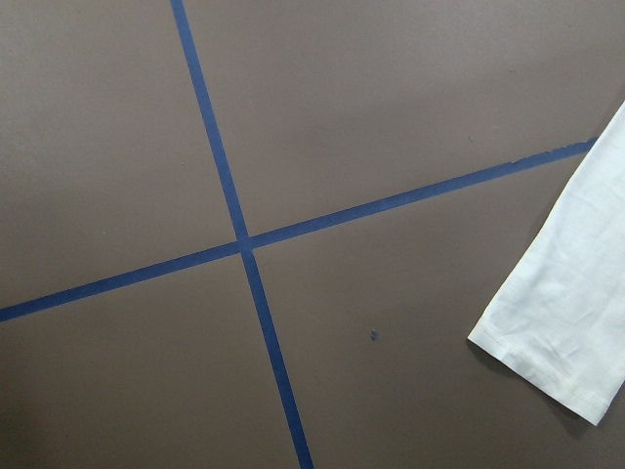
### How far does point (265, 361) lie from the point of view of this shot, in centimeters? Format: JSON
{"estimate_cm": 36}

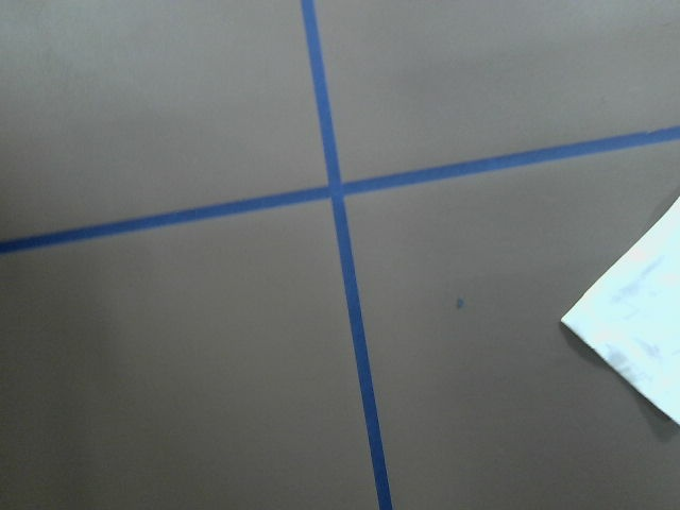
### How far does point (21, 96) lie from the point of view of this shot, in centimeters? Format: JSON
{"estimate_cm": 39}

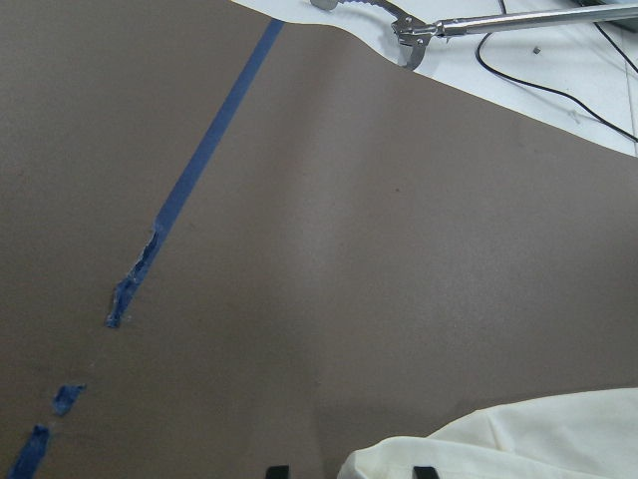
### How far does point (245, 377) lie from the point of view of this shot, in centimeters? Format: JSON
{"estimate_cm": 22}

